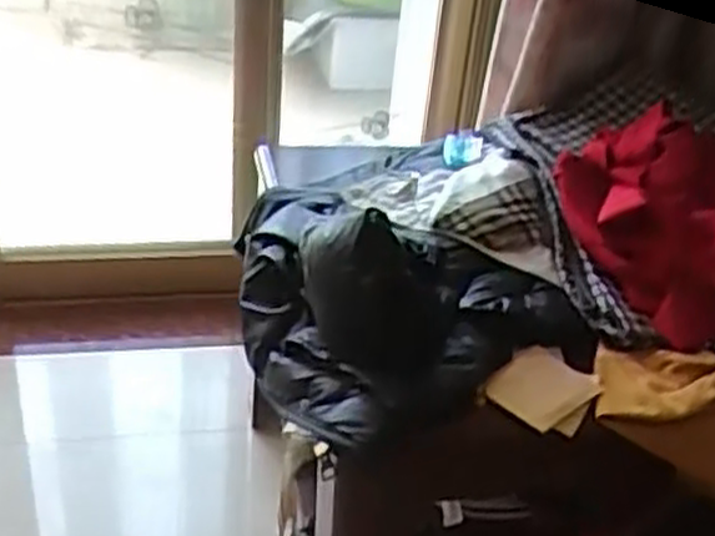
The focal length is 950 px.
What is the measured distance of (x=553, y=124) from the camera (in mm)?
1092

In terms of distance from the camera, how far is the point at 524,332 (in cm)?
88.4

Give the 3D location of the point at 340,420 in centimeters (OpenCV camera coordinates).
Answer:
(-1.4, 12.5, 77.9)

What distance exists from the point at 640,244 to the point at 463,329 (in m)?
0.195

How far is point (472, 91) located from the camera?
138.7cm

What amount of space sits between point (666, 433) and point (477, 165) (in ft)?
1.151

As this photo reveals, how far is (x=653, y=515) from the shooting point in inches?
41.02

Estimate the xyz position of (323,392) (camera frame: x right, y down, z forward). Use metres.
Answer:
(-0.029, 0.106, 0.811)

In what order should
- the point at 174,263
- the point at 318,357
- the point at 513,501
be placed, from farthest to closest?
the point at 174,263
the point at 513,501
the point at 318,357

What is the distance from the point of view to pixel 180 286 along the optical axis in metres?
1.548

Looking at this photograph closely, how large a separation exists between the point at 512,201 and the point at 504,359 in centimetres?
20.5

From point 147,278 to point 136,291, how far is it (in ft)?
0.088

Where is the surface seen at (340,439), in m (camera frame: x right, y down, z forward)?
(-0.014, 0.138, 0.764)

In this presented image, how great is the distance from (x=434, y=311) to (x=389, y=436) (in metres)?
0.119

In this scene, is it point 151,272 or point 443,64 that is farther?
point 151,272

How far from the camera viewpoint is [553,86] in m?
1.126

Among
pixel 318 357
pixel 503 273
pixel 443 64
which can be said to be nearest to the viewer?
pixel 318 357

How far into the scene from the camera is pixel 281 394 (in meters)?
0.851

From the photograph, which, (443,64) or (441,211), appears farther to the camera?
(443,64)

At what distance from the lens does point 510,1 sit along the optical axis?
120.1cm

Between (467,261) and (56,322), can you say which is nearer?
(467,261)

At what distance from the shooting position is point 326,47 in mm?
1834

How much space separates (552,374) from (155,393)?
943 mm
